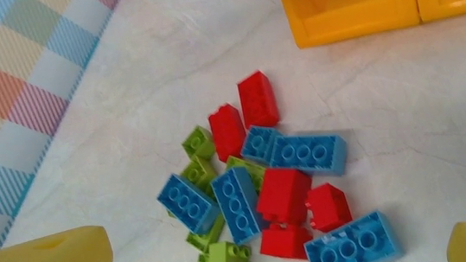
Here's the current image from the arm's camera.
Suppose the red block at column 260, row 111 got nudged directly toward the blue brick at column 361, row 246. Would it move to the left or right in the image?
A) right
B) left
=> A
Which side edge of the frame is the blue brick at column 361, row 246 closest to: right or left?
A) left
B) right
=> B
